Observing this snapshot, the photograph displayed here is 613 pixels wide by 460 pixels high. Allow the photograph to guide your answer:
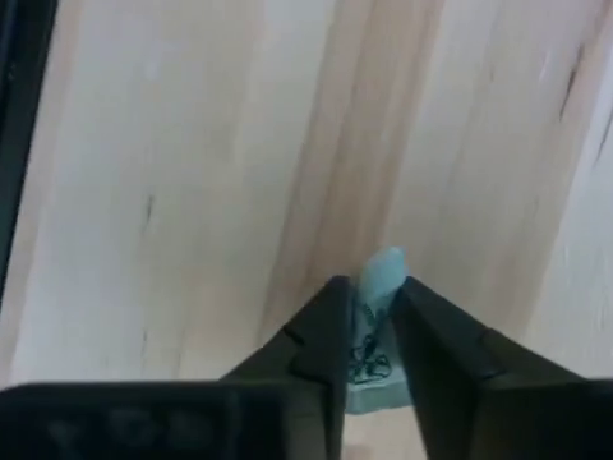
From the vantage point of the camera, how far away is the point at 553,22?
0.320ft

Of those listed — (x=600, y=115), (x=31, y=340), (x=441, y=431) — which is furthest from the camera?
(x=31, y=340)

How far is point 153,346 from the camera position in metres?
0.116

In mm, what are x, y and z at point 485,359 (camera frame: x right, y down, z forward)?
(28, 20, 63)

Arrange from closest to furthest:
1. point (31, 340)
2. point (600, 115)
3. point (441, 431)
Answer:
1. point (441, 431)
2. point (600, 115)
3. point (31, 340)

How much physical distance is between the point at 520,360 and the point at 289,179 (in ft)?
0.223

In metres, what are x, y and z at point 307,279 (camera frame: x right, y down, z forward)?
(0.000, 0.013, 0.109)

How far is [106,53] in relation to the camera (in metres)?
0.111

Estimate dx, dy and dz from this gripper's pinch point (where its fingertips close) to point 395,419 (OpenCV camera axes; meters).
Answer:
(0.004, 0.033, 0.001)

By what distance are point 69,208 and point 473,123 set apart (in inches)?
4.23

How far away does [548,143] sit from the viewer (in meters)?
0.100

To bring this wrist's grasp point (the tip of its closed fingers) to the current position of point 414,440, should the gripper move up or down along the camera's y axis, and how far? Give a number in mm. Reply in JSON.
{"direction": "down", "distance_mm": 38}

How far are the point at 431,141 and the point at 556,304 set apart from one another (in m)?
0.053

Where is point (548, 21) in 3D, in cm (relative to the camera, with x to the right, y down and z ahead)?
(6.0, -5.2, 9.8)

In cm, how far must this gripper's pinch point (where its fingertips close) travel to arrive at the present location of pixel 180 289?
5.3

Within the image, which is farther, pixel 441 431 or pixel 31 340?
pixel 31 340

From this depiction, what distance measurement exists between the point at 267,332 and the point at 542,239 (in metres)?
0.075

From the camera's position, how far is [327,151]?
106mm

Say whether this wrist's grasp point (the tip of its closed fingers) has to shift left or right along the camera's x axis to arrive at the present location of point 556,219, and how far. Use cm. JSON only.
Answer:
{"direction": "right", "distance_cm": 4.4}

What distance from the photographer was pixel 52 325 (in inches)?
4.66

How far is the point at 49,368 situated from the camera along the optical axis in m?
0.119

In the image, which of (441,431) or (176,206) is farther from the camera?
(176,206)

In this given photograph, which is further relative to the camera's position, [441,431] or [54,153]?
[54,153]

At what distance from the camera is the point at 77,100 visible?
11.3 centimetres

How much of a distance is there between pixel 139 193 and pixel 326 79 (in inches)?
2.23

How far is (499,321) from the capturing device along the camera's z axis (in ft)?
0.342

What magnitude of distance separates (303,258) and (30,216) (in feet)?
0.243
